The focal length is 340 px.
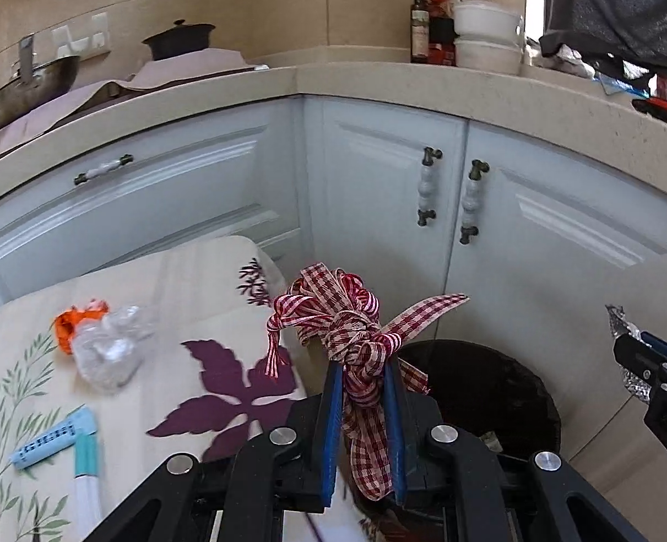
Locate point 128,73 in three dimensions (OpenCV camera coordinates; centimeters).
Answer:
(-66.1, -62.5, 78.5)

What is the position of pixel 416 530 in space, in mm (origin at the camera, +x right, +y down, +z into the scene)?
(82, 275, 273)

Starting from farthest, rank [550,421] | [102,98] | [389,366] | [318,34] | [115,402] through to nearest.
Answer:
[318,34]
[102,98]
[550,421]
[115,402]
[389,366]

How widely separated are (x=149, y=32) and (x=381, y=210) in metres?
0.961

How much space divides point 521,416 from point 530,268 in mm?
208

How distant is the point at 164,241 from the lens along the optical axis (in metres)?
0.616

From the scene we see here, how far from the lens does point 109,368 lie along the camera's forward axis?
19.2 cm

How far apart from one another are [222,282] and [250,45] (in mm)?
1053

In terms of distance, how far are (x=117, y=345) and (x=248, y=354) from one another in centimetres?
9.9

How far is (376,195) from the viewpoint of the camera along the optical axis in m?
0.577

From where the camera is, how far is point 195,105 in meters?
0.513

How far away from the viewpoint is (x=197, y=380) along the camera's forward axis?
210mm

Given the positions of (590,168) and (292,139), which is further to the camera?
(292,139)

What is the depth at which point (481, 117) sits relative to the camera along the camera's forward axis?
0.326 metres

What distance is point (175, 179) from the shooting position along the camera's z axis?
0.574 m

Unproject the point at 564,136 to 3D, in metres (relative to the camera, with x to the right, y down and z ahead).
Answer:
(0.220, -0.135, 0.252)

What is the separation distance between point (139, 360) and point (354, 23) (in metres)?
0.832

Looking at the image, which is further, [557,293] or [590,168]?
[557,293]

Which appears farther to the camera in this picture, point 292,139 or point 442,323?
point 292,139

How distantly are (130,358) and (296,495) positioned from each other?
0.661ft

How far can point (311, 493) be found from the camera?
0.063 m

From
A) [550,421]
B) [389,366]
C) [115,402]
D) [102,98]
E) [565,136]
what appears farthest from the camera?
[102,98]

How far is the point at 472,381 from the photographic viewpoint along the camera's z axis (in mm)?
449
